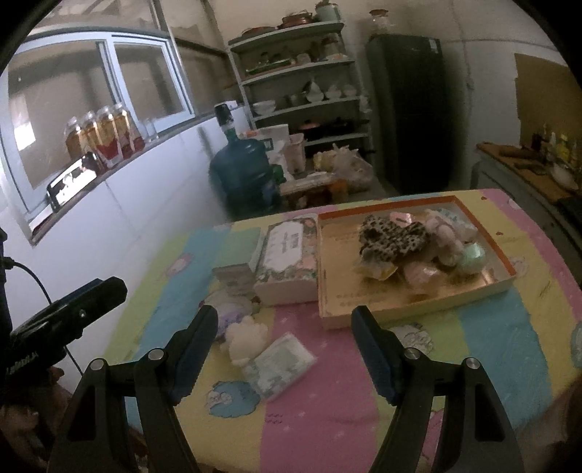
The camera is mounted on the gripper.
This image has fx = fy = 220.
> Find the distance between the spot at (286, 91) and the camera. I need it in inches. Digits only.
68.5
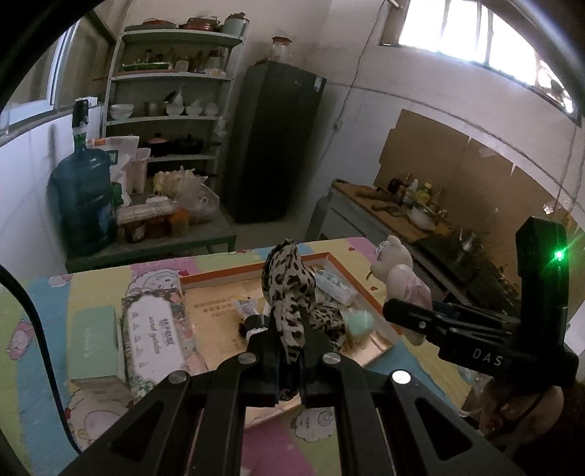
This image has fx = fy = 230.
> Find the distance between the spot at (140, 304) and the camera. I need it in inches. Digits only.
8.6
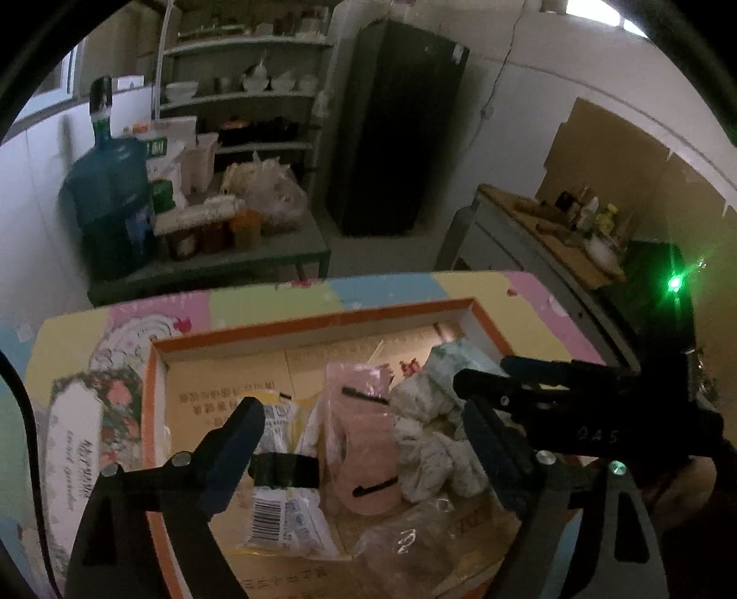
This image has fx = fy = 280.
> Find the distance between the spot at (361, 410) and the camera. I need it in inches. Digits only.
6.3
